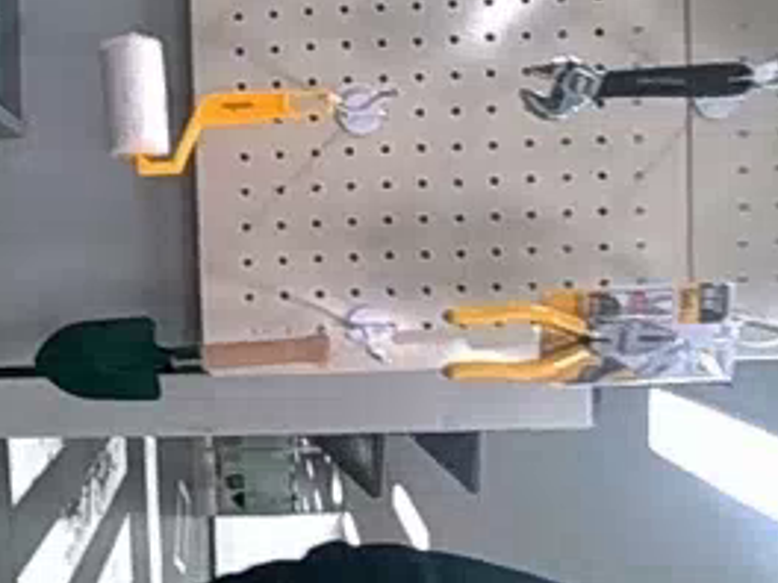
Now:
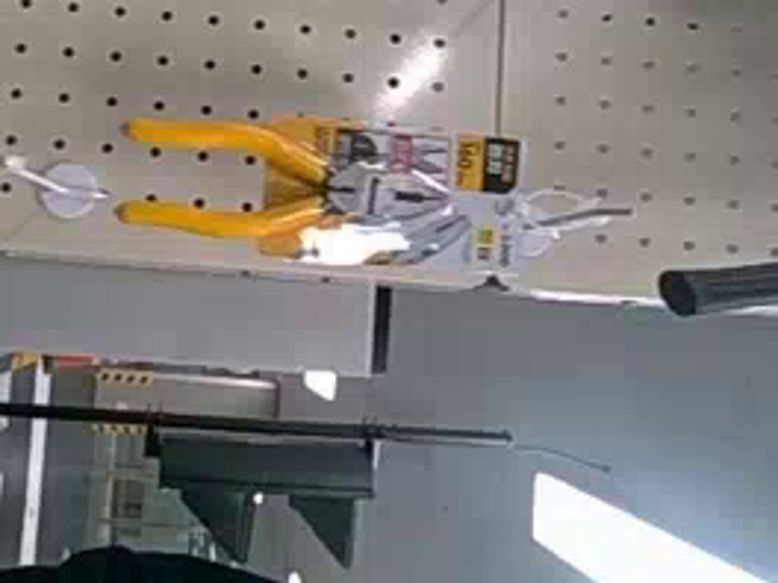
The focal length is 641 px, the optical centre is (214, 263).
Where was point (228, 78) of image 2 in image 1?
[474, 228]
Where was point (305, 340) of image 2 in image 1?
[540, 405]
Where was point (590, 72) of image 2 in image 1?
[766, 180]
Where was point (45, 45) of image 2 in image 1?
[334, 219]
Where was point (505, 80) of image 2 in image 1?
[693, 198]
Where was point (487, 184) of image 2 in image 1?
[703, 316]
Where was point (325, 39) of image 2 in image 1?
[546, 185]
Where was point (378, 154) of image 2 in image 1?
[621, 307]
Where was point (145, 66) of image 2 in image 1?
[411, 227]
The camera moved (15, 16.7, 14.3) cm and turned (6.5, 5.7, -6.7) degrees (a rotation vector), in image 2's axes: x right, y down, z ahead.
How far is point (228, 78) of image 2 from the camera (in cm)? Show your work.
Match in image 1: (474, 228)
Lens distortion: small
Without the rotation = (474, 228) rotated by (-6.5, -5.7, 6.7) degrees = (401, 327)
Disparity in y = 327 - 78 = 249 px
Pixels from centre = 327 - 263 = 64 px
Depth = (focal length * move down - pixels from centre * move ahead) / disparity = (641 * 16.7 - 64 * 14.3) / 249 = (10704.7 - 915.2) / 249 = 9789.5 / 249 = 39.3 cm
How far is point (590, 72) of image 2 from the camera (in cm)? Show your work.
Match in image 1: (766, 180)
Lens distortion: small
Without the rotation = (766, 180) rotated by (-6.5, -5.7, 6.7) degrees = (664, 313)
Disparity in y = 313 - 72 = 241 px
Pixels from centre = 313 - 263 = 50 px
Depth = (focal length * move down - pixels from centre * move ahead) / disparity = (641 * 16.7 - 50 * 14.3) / 241 = (10704.7 - 715) / 241 = 9989.7 / 241 = 41.5 cm
